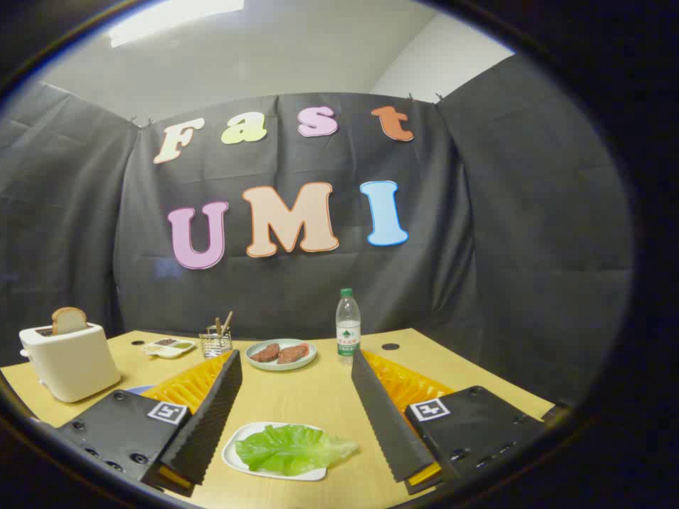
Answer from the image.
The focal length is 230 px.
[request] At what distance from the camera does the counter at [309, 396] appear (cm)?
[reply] 40.9 centimeters
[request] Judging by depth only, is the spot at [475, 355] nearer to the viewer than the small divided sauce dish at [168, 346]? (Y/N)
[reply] N
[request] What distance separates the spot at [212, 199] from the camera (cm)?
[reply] 91.6 centimeters
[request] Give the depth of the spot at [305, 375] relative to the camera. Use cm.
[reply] 51.8 centimeters
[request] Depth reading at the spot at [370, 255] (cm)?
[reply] 97.1 centimeters
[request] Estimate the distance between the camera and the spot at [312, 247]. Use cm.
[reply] 95.2 centimeters
